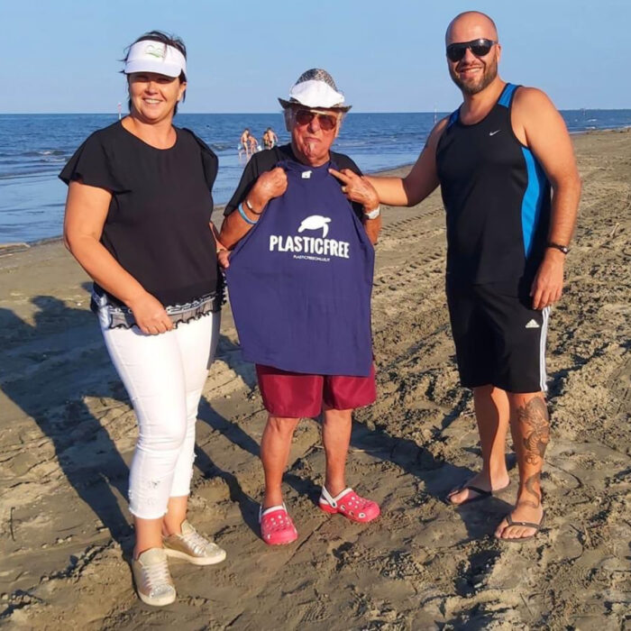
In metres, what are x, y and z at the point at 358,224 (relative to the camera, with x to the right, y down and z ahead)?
(0.19, -0.41, 3.18)

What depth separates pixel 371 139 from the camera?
163ft

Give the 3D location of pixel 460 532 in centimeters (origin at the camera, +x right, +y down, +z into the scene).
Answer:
(70, 105, 343)

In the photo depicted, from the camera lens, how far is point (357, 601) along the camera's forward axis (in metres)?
2.93

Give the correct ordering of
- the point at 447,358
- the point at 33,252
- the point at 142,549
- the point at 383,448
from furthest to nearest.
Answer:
the point at 33,252
the point at 447,358
the point at 383,448
the point at 142,549

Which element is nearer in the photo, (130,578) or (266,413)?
(130,578)

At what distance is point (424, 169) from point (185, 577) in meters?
2.26

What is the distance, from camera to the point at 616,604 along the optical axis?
9.23ft

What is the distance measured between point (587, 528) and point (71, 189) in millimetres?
2731

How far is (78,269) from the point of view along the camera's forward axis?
8.97 metres

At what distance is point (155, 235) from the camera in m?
2.75

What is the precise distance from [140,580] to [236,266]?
1.41 metres

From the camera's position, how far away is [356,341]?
10.7ft

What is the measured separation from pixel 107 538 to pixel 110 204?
1.71 m

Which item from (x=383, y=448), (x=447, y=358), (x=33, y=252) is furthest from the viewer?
(x=33, y=252)

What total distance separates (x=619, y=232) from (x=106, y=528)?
8.76 m

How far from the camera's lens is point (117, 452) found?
4340 millimetres

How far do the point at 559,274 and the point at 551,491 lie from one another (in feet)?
4.08

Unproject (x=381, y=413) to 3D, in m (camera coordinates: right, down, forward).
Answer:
(0.45, 0.66, 4.75)

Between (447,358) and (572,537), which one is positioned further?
(447,358)

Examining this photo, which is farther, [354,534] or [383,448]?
[383,448]

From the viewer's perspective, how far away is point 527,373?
10.8 feet

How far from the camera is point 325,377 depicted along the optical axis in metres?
3.37
